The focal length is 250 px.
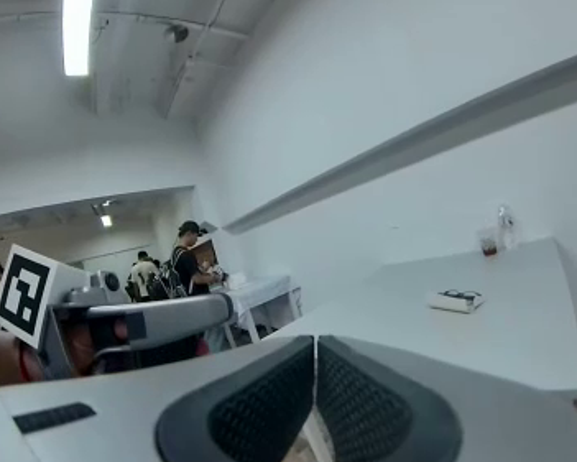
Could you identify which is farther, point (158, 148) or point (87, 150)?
point (158, 148)

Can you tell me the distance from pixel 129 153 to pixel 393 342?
10.824ft

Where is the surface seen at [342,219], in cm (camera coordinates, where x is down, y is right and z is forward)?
(-8.4, 39.9, 178.0)

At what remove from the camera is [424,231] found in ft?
4.285

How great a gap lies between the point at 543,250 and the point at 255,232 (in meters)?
2.517

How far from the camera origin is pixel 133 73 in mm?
2266

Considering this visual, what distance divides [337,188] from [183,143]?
241.3 centimetres

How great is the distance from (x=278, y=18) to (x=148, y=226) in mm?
5351

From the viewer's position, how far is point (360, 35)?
115.0cm

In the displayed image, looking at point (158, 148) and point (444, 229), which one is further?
point (158, 148)

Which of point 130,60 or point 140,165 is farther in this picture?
point 140,165

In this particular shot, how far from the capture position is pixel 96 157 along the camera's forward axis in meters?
2.468

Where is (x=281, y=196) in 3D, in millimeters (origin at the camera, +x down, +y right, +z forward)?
(-292, -57, 2069)

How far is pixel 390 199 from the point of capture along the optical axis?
144.0 centimetres

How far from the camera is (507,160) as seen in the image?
0.874 meters

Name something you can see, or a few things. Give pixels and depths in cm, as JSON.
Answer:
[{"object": "case", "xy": [456, 298], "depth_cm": 63.0}]

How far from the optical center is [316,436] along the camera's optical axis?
0.962 metres

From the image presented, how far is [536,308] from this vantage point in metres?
0.454
